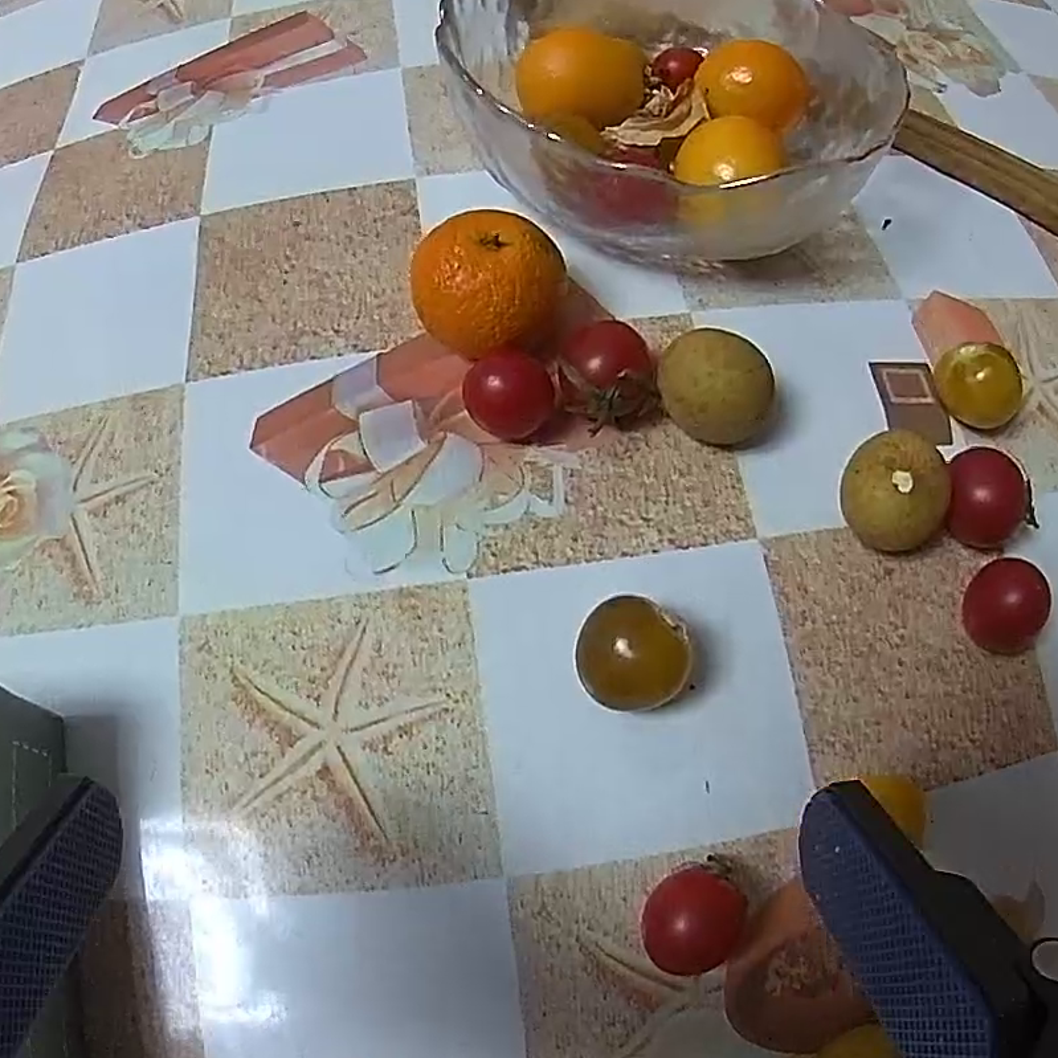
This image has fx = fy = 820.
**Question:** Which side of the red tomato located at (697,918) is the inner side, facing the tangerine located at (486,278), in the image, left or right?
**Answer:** Left

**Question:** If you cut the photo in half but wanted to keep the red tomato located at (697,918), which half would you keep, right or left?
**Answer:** Right

